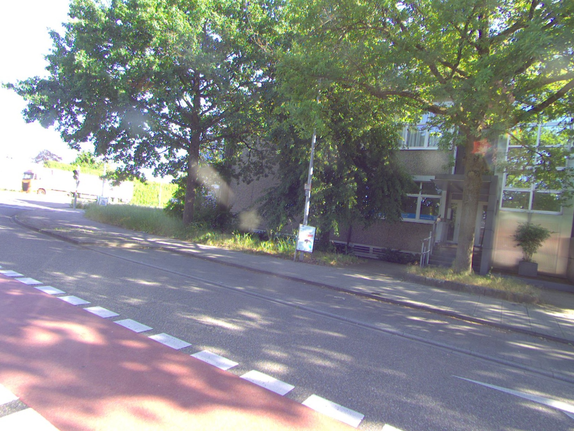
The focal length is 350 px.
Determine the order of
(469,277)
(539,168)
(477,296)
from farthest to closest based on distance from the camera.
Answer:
1. (539,168)
2. (469,277)
3. (477,296)

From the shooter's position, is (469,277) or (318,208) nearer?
(469,277)

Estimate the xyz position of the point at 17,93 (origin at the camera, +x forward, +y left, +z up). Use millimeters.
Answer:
(13371, 9994, 4355)

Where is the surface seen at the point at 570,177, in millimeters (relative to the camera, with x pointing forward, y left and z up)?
(12628, -10177, 1300)

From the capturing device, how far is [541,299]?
955 centimetres

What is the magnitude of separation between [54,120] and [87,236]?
4850mm

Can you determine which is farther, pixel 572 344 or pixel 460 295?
pixel 460 295

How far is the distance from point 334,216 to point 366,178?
1878 mm

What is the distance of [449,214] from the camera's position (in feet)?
58.9

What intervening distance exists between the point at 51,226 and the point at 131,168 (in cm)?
550

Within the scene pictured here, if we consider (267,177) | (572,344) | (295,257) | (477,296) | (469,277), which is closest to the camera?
(572,344)

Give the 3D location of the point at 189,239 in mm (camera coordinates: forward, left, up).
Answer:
(14652, 4002, -972)

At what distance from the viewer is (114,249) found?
434 inches

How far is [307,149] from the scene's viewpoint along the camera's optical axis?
44.9ft

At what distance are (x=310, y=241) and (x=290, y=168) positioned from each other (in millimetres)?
3658

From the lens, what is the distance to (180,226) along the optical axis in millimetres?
16164

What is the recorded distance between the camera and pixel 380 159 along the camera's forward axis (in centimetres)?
1466

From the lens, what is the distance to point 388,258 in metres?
17.5

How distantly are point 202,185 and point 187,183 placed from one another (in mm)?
2959

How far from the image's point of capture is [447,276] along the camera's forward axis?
10.2 metres

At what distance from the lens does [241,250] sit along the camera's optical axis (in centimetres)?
1326

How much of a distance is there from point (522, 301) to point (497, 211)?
8.94 meters

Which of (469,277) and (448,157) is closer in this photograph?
(448,157)
